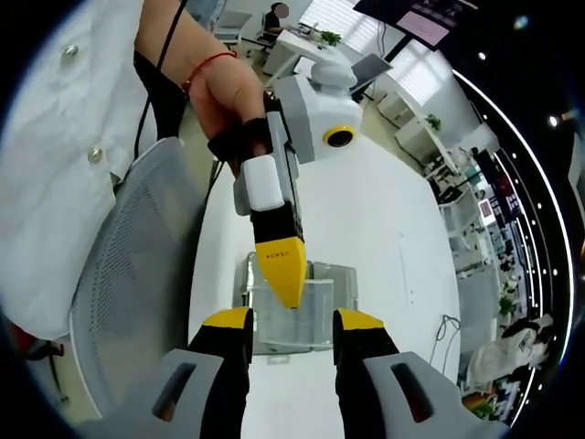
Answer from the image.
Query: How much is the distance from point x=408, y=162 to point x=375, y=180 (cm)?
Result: roughly 315.3 cm
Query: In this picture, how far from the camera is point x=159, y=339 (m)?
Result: roughly 0.185 m
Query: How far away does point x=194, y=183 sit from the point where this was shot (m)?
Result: roughly 0.287 m
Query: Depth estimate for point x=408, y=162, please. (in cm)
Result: roughly 300.5 cm
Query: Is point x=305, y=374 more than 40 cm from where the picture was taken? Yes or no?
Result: no
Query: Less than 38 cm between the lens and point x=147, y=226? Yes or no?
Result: yes
